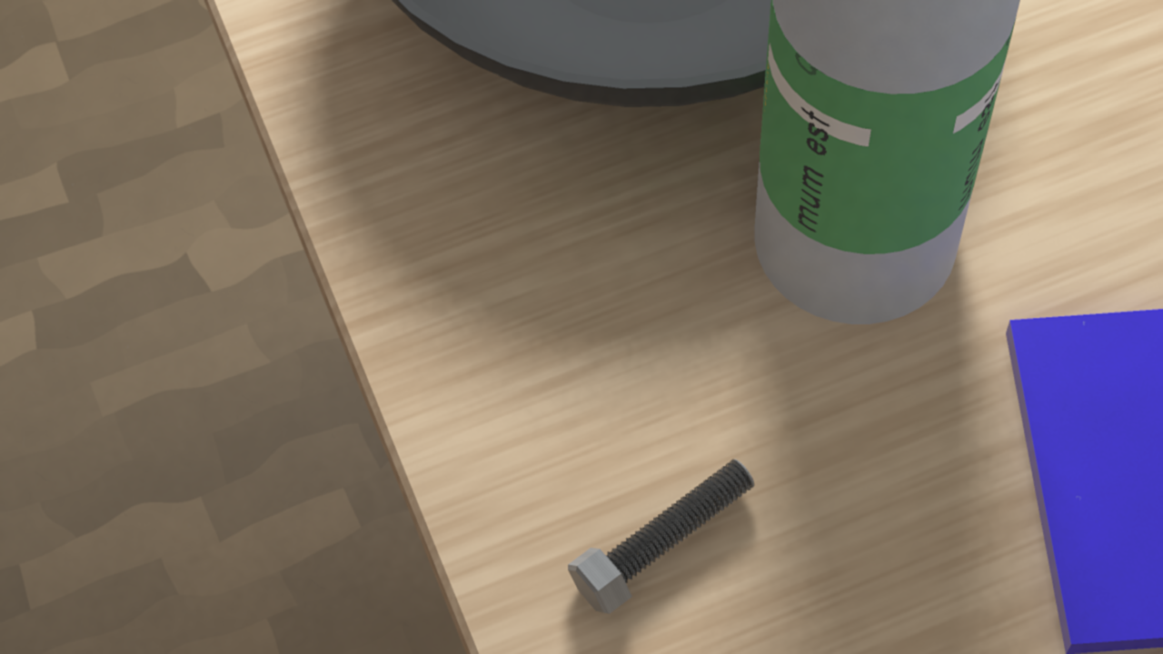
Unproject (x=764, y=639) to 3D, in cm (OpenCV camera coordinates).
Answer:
(4.9, 8.3, 53.1)

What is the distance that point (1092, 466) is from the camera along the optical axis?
1.781ft

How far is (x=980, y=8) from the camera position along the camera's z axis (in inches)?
17.88

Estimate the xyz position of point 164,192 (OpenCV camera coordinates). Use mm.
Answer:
(-353, -114, 1685)

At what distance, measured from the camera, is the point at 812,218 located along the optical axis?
0.535 metres

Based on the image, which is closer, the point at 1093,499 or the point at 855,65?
the point at 855,65

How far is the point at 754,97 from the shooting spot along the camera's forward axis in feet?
2.018

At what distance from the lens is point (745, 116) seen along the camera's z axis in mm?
612

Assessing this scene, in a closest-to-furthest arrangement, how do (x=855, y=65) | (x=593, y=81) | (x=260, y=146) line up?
(x=855, y=65) → (x=593, y=81) → (x=260, y=146)

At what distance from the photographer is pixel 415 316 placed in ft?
1.911

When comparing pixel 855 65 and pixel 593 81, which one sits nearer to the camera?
pixel 855 65

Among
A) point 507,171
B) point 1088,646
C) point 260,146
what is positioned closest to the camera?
point 1088,646

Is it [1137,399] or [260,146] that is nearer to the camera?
[1137,399]

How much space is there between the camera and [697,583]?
0.539 m

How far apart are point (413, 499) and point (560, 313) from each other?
2.79 inches

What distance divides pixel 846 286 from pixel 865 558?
0.076 metres

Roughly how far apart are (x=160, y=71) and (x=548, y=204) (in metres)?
1.216

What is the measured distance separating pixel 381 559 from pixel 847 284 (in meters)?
1.005

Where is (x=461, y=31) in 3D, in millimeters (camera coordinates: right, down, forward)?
(-37, -90, 604)

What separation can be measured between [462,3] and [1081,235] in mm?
202

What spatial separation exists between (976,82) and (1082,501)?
127 mm

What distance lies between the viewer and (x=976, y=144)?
51.4 cm

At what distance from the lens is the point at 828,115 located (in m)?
0.491
